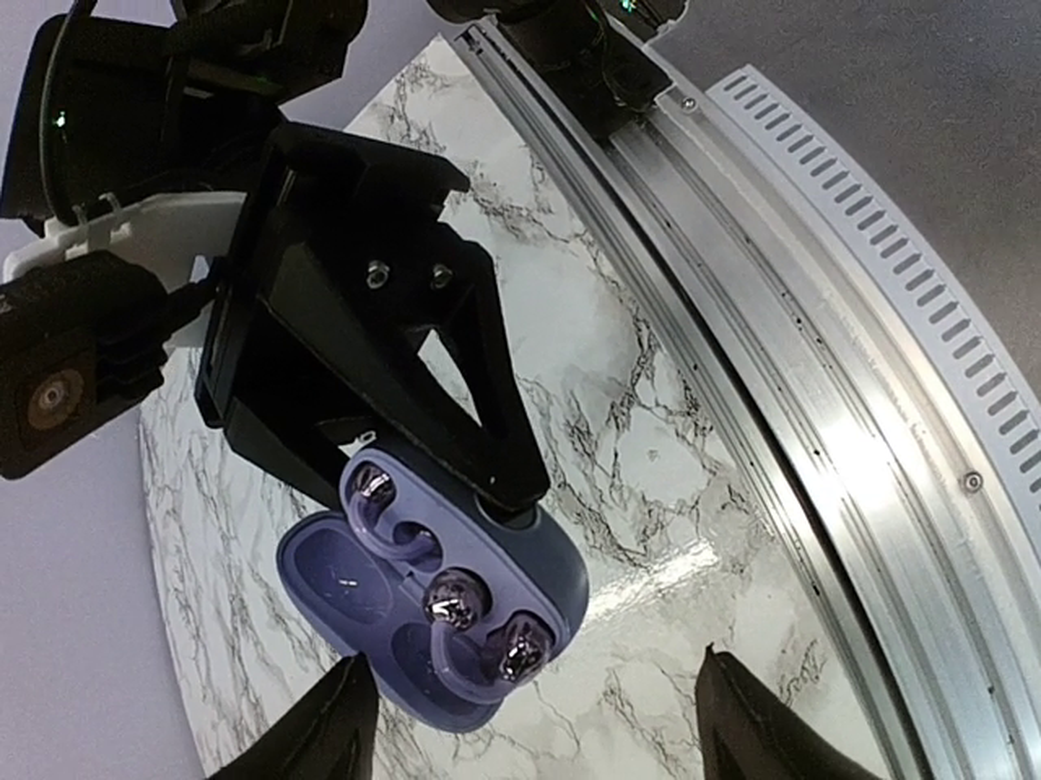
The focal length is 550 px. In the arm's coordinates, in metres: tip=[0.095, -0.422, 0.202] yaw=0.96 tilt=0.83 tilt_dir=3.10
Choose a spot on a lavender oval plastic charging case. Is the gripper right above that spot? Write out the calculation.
Lavender oval plastic charging case: pixel (355, 593)
Going straight down, the gripper lands at: (731, 584)
Gap right in the picture ≈ -0.046 m
Gap up in the picture ≈ 0.014 m
Picture right, in the arm's axes = (cos(yaw), sin(yaw)) = (cos(0.96), sin(0.96)) = (0.574, 0.819)
Picture up, in the arm's axes = (-sin(yaw), cos(yaw)) = (-0.819, 0.574)
Move = gap right * picture right + gap up * picture up = -0.046 * (0.574, 0.819) + 0.014 * (-0.819, 0.574) = (-0.038, -0.030) m
Target = tip + move = (0.095, -0.422) + (-0.038, -0.030) = (0.057, -0.452) m
Distance to move = sqrt((-0.038)^2 + (-0.030)^2) = 0.048 m
Lined up (within 0.02 m)? 0.048 >= 0.02, so no
